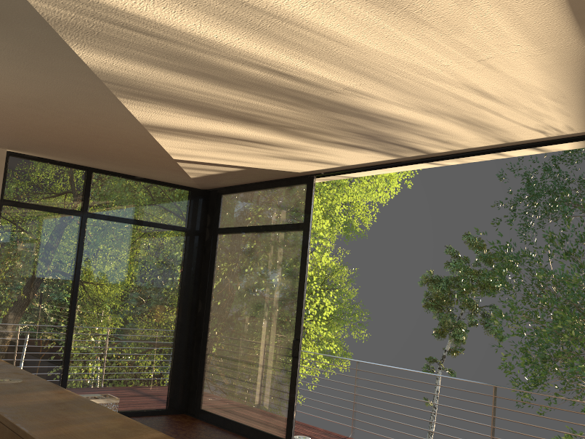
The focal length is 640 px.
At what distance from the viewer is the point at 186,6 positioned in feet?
5.07

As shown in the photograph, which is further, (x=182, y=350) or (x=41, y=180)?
(x=182, y=350)

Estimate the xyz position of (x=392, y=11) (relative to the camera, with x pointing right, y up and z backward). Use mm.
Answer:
(250, 518, -1599)

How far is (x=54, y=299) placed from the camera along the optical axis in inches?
247

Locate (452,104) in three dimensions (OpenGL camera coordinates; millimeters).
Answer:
(700, 504, -2792)

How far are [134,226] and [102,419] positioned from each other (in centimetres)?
515

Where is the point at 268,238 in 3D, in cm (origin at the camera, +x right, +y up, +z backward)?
(-23, -18, -630)

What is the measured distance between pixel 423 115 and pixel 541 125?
815 millimetres

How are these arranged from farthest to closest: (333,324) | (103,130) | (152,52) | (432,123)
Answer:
(333,324), (103,130), (432,123), (152,52)

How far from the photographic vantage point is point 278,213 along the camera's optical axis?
623 centimetres

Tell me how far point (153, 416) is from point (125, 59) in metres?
5.52

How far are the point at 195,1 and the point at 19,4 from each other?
1.34 feet

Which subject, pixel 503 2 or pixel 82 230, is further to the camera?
pixel 82 230

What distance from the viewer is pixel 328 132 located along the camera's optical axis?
3.49 metres

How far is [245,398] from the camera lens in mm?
6223

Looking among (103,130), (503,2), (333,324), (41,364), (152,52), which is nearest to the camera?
(503,2)

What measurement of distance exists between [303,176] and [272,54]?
4026 millimetres

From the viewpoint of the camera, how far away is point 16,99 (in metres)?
2.96

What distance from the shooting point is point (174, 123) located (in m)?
3.09

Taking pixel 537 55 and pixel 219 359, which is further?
pixel 219 359

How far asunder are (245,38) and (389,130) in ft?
5.89

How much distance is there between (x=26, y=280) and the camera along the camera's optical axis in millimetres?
6131

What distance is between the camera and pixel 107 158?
5.28 m
